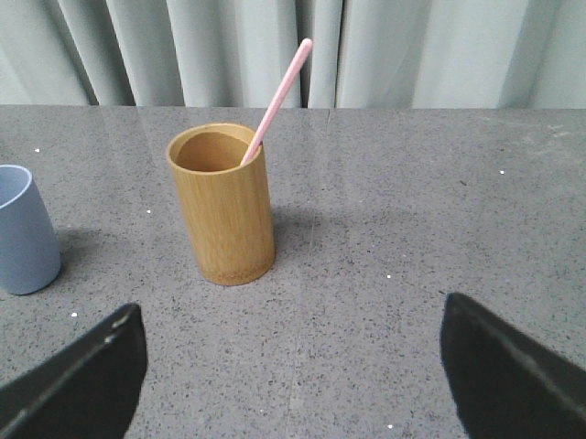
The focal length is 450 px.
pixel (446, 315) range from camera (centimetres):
11.3
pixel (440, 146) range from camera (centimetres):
59.1
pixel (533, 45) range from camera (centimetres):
61.9
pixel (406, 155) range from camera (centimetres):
57.9
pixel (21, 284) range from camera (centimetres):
41.5
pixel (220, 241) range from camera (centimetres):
38.3
